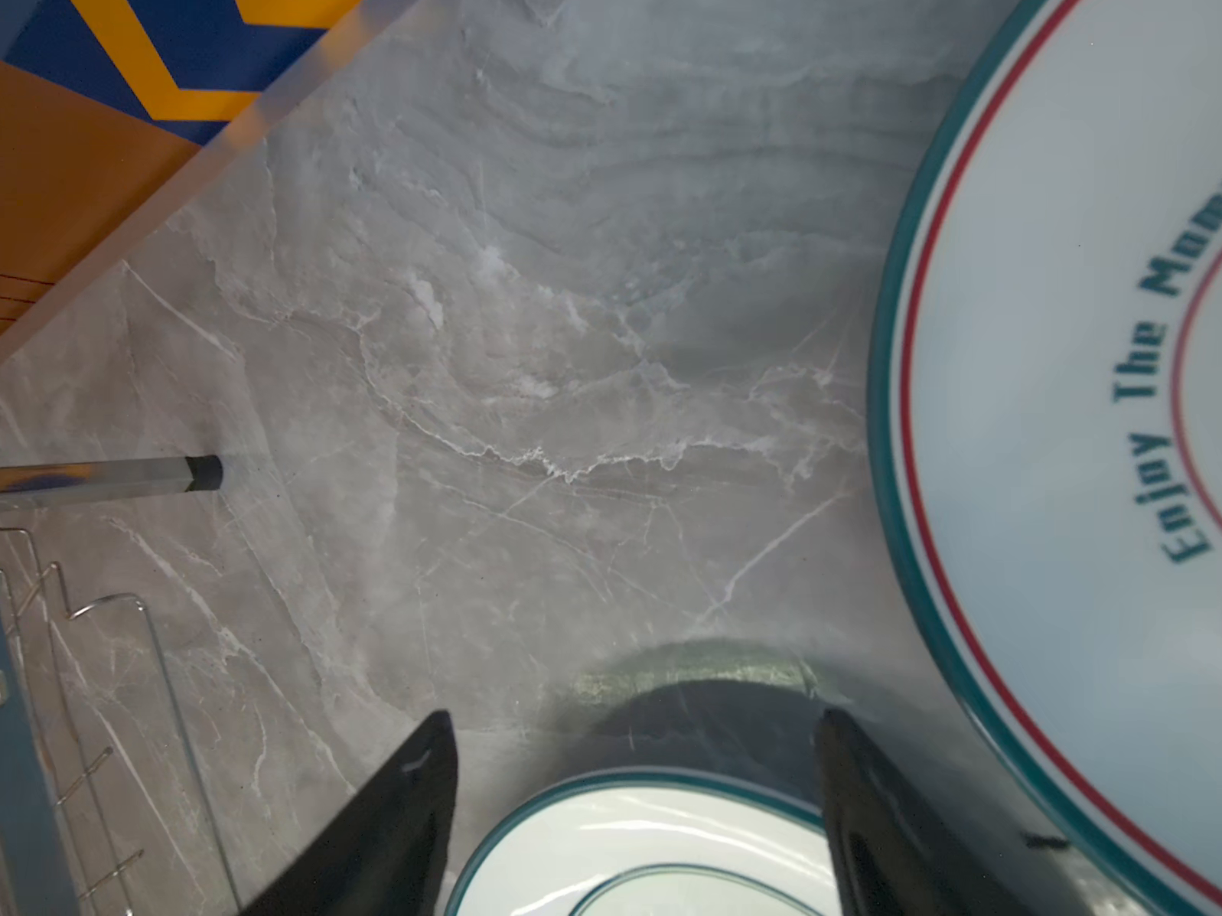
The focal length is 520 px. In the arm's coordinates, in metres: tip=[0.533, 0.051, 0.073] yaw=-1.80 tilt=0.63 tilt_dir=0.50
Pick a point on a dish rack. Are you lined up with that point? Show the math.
Dish rack: at (38, 837)
Where the gripper would land if lowered vertically: (718, 629)
Offset right in the picture ≈ -0.193 m
Offset up in the picture ≈ -0.065 m
Picture right, in the arm's axes = (cos(yaw), sin(yaw)) = (cos(-1.80), sin(-1.80)) = (-0.227, -0.974)
Picture up, in the arm's axes = (-sin(yaw), cos(yaw)) = (0.974, -0.227)
Move = offset right * picture right + offset up * picture up = -0.193 * (-0.227, -0.974) + (-0.065) * (0.974, -0.227) = (-0.019, 0.203) m
Goal = tip + move = (0.533, 0.051) + (-0.019, 0.203) = (0.514, 0.254) m
Length of the move = sqrt((-0.019)^2 + 0.203^2) = 0.204 m
Lined up (within 0.02 m)? 0.204 >= 0.02, so no
